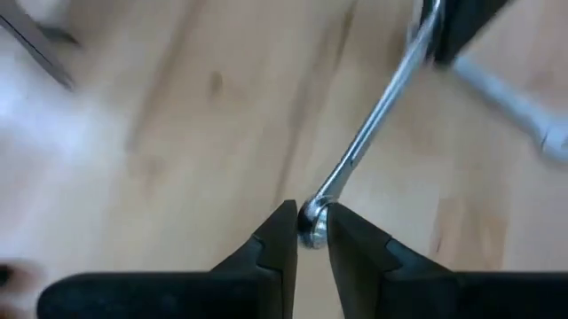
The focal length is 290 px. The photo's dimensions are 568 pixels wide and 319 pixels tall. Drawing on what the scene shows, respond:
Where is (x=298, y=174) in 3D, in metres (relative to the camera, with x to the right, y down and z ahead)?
(0.008, 0.008, 0.188)

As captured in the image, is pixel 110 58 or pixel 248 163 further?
pixel 110 58

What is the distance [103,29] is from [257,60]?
12.6 centimetres

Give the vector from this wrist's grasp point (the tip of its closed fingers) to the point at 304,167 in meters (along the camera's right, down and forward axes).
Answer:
(0.002, -0.016, 0.080)

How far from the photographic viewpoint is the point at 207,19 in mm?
219

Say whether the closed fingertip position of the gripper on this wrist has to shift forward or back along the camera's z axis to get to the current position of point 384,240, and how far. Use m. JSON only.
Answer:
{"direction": "back", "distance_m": 0.037}

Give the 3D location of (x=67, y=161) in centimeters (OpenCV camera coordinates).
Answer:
(-15.3, 0.0, 19.8)

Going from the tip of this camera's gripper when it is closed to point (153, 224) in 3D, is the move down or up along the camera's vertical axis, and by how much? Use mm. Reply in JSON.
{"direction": "down", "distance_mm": 21}

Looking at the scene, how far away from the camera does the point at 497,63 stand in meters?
0.20

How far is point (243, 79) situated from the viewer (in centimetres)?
20.6

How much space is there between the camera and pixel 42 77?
21.4 centimetres

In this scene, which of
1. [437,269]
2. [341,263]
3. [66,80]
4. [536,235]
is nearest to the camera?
[437,269]

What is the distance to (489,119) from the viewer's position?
191mm

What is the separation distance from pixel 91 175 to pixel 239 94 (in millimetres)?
115

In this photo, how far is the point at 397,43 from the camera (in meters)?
0.21

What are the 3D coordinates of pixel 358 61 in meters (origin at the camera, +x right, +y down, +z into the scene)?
(0.051, -0.072, 0.205)

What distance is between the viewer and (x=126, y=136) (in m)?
0.20

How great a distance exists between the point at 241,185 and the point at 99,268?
0.10 metres

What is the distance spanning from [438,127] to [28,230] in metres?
0.28

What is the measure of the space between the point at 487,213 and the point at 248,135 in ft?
0.53

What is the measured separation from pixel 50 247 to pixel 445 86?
0.28 meters

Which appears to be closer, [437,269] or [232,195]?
[437,269]

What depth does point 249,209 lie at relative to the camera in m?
0.18

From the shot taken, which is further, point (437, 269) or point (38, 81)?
point (38, 81)

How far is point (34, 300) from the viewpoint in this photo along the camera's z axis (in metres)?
0.18

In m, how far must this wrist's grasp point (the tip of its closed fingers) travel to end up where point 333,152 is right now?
0.09

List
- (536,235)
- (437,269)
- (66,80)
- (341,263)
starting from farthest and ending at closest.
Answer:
1. (66,80)
2. (536,235)
3. (341,263)
4. (437,269)
